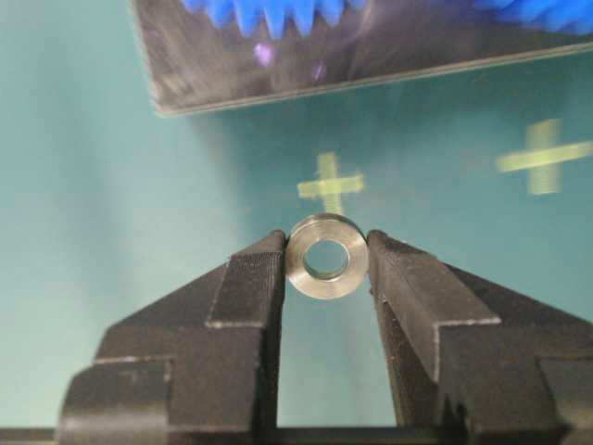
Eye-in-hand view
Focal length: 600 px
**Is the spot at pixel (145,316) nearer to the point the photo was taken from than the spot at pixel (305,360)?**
Yes.

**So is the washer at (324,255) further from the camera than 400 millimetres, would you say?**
No.

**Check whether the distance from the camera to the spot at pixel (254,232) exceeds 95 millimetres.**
Yes.

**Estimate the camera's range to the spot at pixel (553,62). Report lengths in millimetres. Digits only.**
201

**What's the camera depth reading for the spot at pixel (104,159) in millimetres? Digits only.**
215

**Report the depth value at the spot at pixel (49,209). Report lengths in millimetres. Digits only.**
222

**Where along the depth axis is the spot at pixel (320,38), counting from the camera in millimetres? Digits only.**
176

